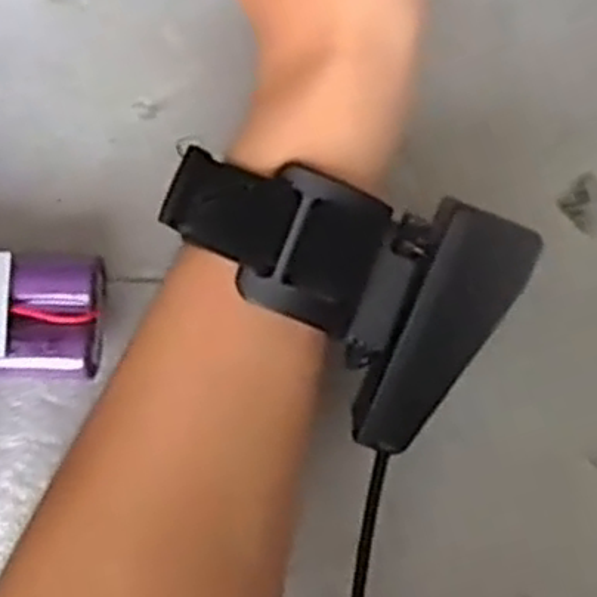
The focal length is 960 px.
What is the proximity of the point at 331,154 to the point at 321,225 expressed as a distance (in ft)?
0.057

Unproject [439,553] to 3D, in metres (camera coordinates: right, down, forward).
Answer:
(0.042, 0.075, 0.298)

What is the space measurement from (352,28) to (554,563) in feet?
0.560

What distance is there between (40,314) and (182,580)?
0.286 ft

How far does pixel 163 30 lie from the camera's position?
30.3 cm

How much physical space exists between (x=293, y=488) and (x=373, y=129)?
0.308 ft

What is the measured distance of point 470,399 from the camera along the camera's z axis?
11.89 inches

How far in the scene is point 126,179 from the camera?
0.981ft

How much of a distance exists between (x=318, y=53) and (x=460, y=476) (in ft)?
0.461

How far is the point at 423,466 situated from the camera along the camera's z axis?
0.299m

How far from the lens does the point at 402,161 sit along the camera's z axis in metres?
0.304

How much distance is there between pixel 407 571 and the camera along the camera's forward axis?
0.973 ft

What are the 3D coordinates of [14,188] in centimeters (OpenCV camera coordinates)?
(-8.9, -3.5, 29.5)

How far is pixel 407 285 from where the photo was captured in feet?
0.841

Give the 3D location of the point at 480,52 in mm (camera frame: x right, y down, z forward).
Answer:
(59, -80, 309)

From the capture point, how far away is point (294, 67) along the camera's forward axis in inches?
9.02

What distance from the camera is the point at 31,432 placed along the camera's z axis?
0.951 feet
